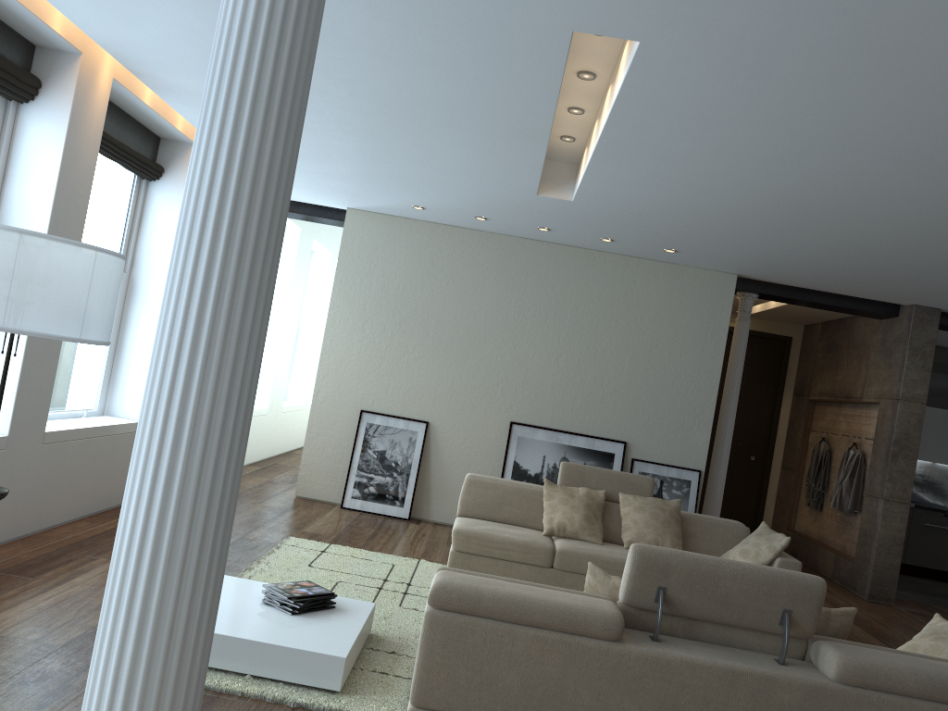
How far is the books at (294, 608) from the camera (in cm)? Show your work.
Edges: (262, 601), (335, 605)
Physical size ≈ 37.8 cm
Size in the image = √((335 - 262)² + (605 - 601)²) = 73 px
Focal length ≈ 820 px
Distance from the camera = focal length · physical size / size in the image = 820 · 37.8 / 73 = 424.6 cm
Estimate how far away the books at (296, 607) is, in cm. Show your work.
Edges: (263, 602), (335, 606)
Physical size ≈ 37.2 cm
Size in the image = √((335 - 263)² + (606 - 602)²) = 72 px
Distance from the camera = focal length · physical size / size in the image = 820 · 37.2 / 72 = 423.7 cm
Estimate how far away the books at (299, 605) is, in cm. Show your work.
Edges: (263, 601), (335, 606)
Physical size ≈ 36.8 cm
Size in the image = √((335 - 263)² + (606 - 601)²) = 72 px
Distance from the camera = focal length · physical size / size in the image = 820 · 36.8 / 72 = 419.1 cm
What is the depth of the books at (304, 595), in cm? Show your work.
Edges: (265, 597), (334, 592)
Physical size ≈ 35.5 cm
Size in the image = √((334 - 265)² + (597 - 592)²) = 69 px
Distance from the camera = focal length · physical size / size in the image = 820 · 35.5 / 69 = 421.9 cm
